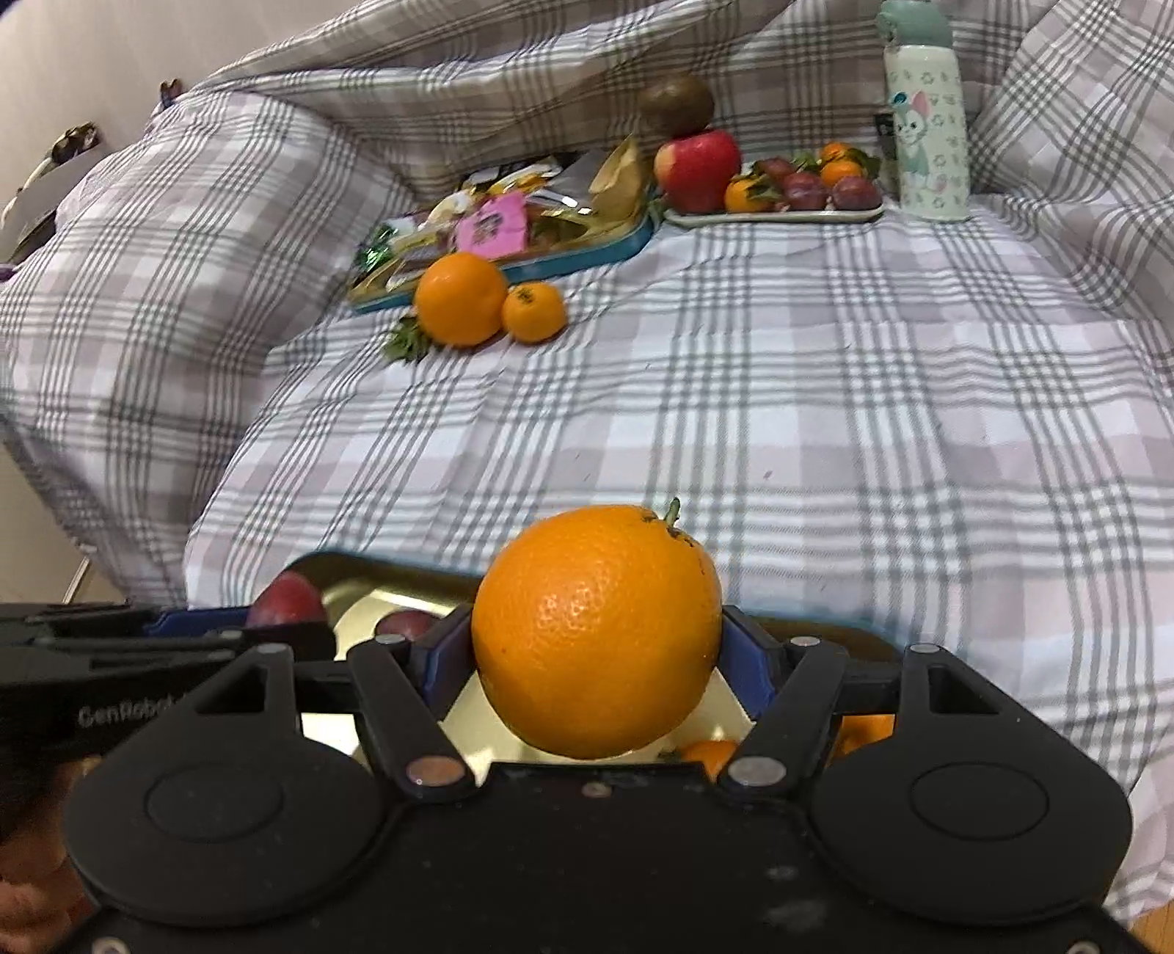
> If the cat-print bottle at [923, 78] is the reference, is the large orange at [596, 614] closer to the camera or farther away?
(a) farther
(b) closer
(b)
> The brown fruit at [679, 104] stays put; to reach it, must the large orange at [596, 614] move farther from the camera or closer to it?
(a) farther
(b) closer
(a)
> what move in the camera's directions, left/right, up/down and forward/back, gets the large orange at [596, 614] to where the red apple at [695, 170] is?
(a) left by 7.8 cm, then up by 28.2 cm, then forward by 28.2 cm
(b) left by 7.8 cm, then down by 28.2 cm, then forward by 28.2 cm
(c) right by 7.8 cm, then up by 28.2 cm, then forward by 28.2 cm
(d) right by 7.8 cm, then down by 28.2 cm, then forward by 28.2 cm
(c)
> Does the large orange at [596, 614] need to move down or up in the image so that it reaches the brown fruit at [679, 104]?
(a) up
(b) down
(a)
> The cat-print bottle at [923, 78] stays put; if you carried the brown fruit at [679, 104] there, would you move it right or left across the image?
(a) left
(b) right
(b)
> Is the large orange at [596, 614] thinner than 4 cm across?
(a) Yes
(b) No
(b)
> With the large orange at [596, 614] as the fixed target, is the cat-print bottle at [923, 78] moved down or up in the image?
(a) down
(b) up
(a)
